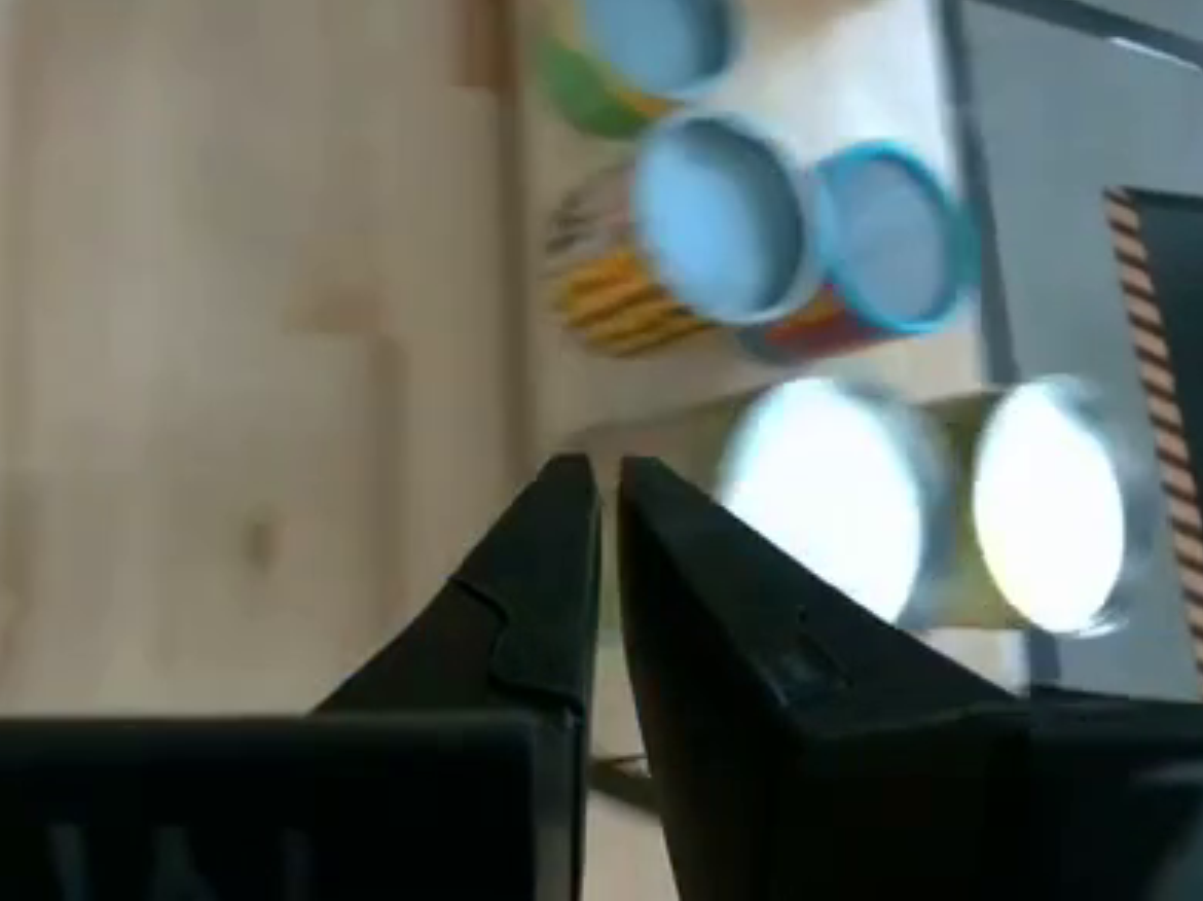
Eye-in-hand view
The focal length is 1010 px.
**Question:** How much is the width of the can at (683,242) (m)? Digits only.
**Answer:** 0.056

**Question:** Work out how long the can at (683,242) is. Report lengths in m. Digits only.
**Answer:** 0.080

